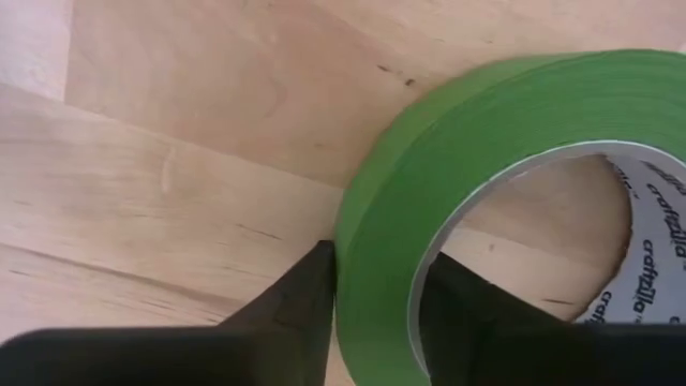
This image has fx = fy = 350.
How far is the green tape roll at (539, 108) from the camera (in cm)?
7.6
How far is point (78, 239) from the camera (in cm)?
10.2
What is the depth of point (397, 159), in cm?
7.5
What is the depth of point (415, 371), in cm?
9.5
